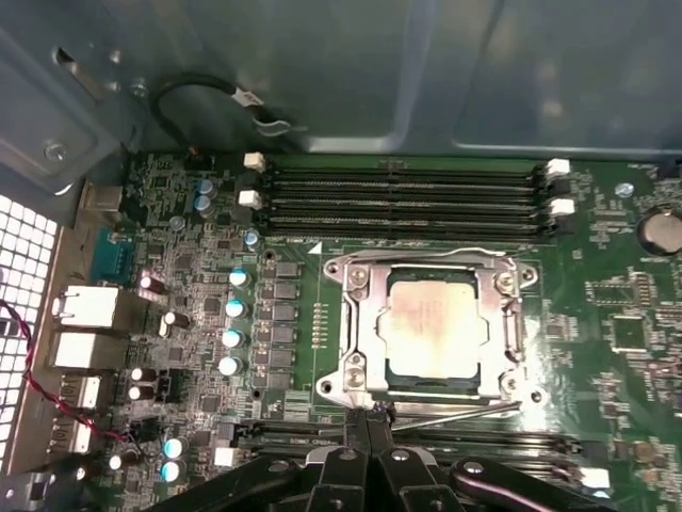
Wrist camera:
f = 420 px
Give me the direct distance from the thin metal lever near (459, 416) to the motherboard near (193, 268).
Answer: 146 millimetres
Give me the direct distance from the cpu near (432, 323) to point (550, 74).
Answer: 114 millimetres
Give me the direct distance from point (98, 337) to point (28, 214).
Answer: 57 millimetres
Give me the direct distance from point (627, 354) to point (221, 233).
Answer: 205 millimetres
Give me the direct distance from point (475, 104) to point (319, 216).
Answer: 90 millimetres
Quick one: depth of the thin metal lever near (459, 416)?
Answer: 188 millimetres
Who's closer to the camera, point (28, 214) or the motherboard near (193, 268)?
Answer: Point (28, 214)
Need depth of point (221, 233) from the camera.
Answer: 218 millimetres
